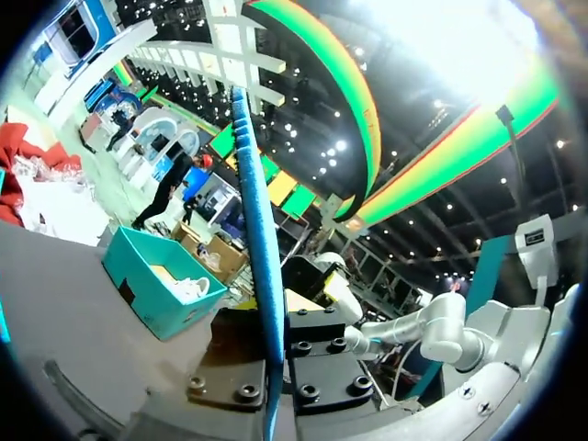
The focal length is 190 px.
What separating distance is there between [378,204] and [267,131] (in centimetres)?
487.1

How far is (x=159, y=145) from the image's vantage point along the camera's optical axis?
512.8 cm

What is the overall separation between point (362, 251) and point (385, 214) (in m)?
4.164

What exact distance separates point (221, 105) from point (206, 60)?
7.733 ft

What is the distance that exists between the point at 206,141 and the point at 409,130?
7.159 meters

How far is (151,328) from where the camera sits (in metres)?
0.341

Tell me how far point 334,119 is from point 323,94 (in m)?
0.821

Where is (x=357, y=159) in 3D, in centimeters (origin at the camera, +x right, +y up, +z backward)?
(204.4, 169.2, -510.7)

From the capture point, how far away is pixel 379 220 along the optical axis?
20.387 ft

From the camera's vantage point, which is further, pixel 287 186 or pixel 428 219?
pixel 287 186

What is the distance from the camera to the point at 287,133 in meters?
6.685

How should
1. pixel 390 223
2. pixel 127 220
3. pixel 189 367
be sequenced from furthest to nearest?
pixel 390 223 > pixel 127 220 > pixel 189 367

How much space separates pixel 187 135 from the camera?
5.490m

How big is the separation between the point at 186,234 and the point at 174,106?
7.119m

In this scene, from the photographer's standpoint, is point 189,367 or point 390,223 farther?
point 390,223

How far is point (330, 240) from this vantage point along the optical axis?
7.773ft

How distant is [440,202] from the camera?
437.0 cm

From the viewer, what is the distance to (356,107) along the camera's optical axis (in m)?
3.686

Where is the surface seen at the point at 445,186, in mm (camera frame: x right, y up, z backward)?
(4057, 834, -3677)

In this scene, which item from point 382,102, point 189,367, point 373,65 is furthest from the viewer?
point 382,102

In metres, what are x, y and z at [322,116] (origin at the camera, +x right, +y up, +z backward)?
(1.074, 2.996, -5.056)

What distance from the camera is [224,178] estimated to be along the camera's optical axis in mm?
7011

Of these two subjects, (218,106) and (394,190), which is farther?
(218,106)
